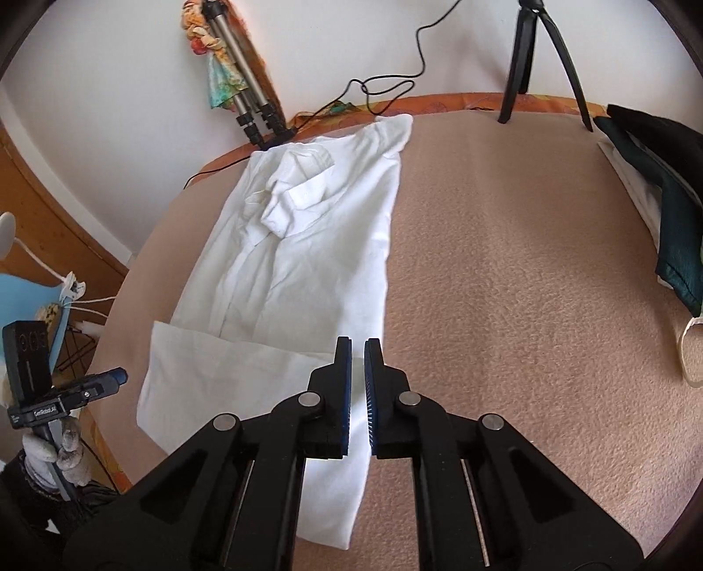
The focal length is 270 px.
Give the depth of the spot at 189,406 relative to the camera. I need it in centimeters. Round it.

16 centimeters

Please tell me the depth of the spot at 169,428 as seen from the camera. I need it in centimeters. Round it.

16 centimeters

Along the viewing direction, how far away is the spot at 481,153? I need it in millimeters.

220 millimeters

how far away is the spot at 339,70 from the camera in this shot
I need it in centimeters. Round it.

34 centimeters

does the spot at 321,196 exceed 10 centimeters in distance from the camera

yep

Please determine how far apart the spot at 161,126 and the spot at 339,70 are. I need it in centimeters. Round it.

48 centimeters

